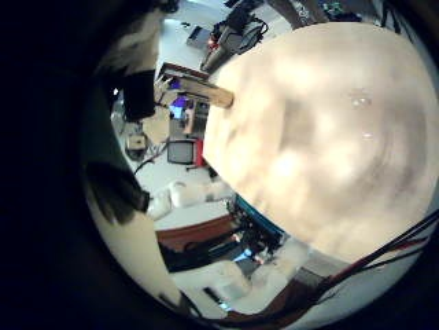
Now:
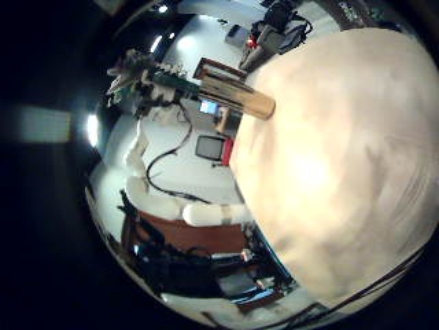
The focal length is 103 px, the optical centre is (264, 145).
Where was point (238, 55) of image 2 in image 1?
[199, 57]
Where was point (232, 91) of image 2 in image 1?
[201, 88]
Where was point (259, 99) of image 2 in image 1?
[223, 93]
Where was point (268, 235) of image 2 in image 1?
[246, 195]
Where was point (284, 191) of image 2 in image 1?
[248, 151]
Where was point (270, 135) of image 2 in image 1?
[234, 118]
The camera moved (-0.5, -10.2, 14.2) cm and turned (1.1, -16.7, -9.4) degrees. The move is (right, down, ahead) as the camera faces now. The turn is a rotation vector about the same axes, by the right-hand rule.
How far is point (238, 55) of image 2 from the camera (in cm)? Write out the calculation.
Same point in image 1: (199, 57)
Lens distortion: too large to triangulate
Estimated depth: about 296.9 cm
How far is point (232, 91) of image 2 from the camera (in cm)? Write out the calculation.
Same point in image 1: (201, 88)
Lens distortion: too large to triangulate
Estimated depth: about 32.3 cm
